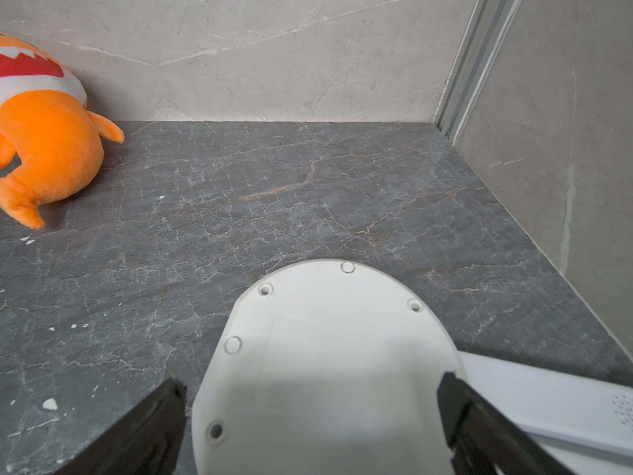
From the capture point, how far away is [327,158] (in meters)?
0.34

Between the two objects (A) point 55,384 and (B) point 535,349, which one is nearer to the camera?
(A) point 55,384

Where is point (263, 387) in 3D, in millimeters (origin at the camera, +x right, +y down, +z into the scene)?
(-24, 63, 119)

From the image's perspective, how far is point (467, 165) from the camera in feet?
1.17

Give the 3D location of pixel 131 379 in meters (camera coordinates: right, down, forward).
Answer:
(-0.115, 0.082, 0.166)

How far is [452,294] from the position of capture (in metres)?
0.22

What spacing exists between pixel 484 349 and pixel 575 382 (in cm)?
4.6

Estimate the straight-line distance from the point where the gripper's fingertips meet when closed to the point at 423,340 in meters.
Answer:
0.07

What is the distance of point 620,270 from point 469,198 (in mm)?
144

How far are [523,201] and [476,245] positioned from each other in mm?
134

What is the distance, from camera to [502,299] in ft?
0.71

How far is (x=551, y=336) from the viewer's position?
0.653 ft

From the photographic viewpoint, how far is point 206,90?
376 mm

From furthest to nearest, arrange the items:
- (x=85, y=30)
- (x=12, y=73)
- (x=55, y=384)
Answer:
(x=85, y=30) > (x=12, y=73) > (x=55, y=384)

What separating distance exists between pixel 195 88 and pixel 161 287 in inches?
11.28

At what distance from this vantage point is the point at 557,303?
21.9cm

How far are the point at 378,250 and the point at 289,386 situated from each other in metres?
0.15

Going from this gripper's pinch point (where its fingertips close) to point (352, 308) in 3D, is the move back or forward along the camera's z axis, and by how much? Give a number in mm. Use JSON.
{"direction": "forward", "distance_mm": 51}

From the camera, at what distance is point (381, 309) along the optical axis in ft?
0.48

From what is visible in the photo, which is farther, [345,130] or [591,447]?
[345,130]

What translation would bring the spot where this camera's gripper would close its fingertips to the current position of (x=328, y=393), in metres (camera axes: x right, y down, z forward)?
(0.004, 0.013, 0.022)

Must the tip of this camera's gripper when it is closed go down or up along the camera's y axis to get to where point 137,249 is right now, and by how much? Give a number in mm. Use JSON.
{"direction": "up", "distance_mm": 41}

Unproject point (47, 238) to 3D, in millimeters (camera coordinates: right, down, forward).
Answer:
(-233, 0, 232)

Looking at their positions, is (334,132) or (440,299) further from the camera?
(334,132)

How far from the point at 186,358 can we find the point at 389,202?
0.758ft

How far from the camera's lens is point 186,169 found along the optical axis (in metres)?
0.31

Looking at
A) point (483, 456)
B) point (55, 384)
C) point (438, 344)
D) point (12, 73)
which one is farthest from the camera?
point (12, 73)
